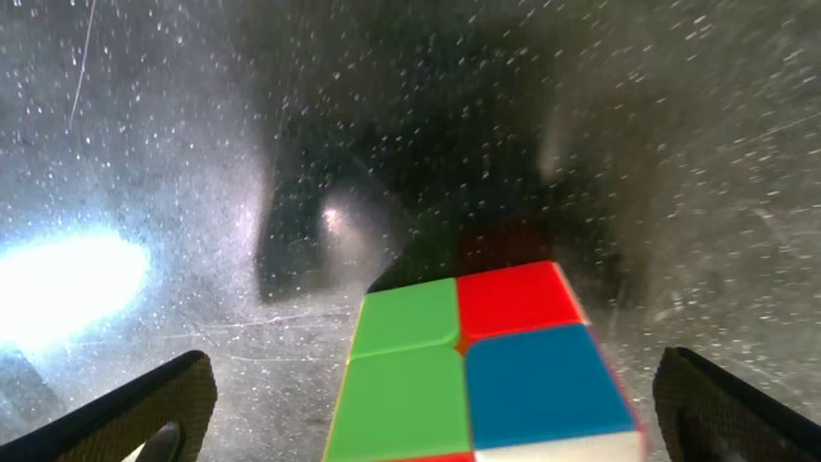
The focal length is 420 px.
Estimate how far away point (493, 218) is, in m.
0.10
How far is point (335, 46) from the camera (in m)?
0.09
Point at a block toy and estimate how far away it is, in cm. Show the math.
Location: (480, 383)
Opposite edges: (348, 361), (603, 361)
Size in pixels = 603 - 348 = 255 px
Real size ~ 4.9 cm
Depth = focal length * real size / size in pixels = 420 * 4.9 / 255 = 8.1 cm
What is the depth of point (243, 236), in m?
0.11
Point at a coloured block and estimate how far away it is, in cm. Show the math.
Location: (543, 392)
Opposite edges: (468, 394), (609, 377)
Size in pixels = sqrt((609 - 468)**2 + (394 - 377)**2) = 142 px
Real size ~ 2.3 cm
Depth = focal length * real size / size in pixels = 420 * 2.3 / 142 = 6.8 cm
